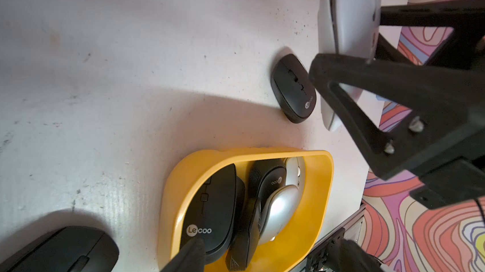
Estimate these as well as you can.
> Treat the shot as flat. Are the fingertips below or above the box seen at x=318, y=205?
below
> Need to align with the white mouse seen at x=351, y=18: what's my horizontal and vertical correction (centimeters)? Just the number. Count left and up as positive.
(-4.8, 9.8)
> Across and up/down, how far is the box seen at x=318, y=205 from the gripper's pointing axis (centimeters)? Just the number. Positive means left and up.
(-8.4, -14.9)
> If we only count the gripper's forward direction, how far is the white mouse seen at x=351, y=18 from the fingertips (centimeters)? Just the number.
6.9
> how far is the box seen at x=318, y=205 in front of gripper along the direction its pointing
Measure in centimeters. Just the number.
18.3
